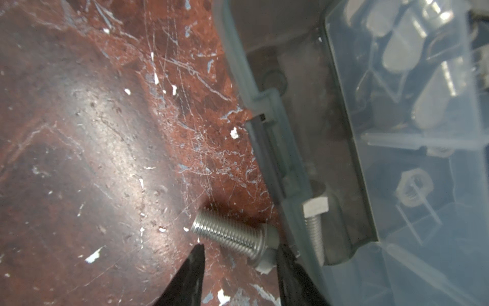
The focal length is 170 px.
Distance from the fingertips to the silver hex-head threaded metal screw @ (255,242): 1 cm.
